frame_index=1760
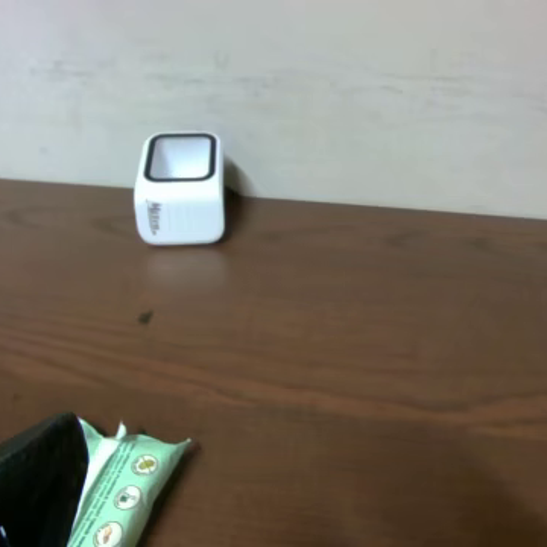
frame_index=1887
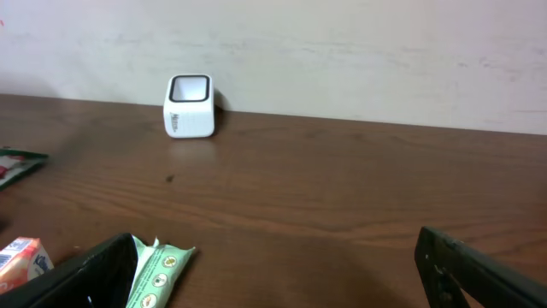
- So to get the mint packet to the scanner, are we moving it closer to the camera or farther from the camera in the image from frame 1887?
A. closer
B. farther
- B
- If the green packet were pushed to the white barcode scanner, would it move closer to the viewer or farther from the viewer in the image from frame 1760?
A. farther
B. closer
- A
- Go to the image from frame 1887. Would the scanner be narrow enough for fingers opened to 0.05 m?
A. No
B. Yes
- A
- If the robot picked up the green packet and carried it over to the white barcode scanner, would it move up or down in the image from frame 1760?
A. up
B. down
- A
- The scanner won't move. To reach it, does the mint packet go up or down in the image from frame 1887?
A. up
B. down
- A
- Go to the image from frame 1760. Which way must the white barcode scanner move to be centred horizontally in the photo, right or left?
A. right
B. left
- A
